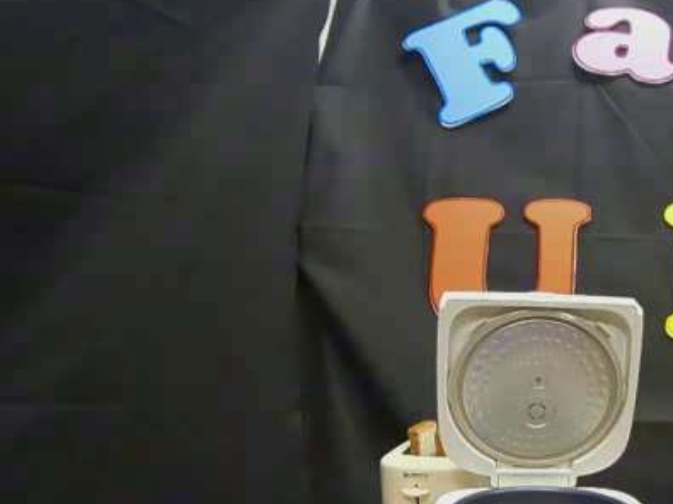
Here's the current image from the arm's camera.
**Using depth, how far is the spot at (401, 60) from the spot at (646, 152) (cm)?**
58.1cm

**Estimate the distance from the camera to the spot at (646, 152). In cm, please.**
89.5cm

**How much distance separates the camera from the spot at (551, 343) (cm)?**
53.4cm

**What distance separates the spot at (401, 60) from the camera (cm)?**
115.7cm

